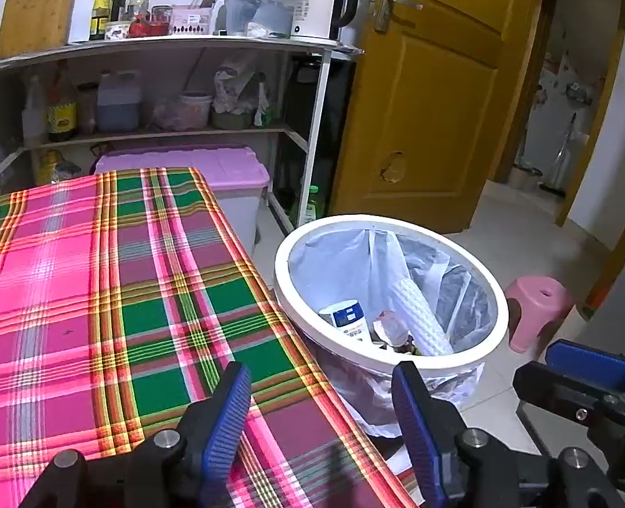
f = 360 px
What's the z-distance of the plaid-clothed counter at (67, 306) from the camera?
253 mm
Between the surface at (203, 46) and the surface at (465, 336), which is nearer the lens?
the surface at (465, 336)
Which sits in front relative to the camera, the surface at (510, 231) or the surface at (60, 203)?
the surface at (60, 203)
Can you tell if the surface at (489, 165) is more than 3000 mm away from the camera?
no
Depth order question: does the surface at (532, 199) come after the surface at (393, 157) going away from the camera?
yes
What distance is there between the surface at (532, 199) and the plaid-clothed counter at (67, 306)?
3062 mm
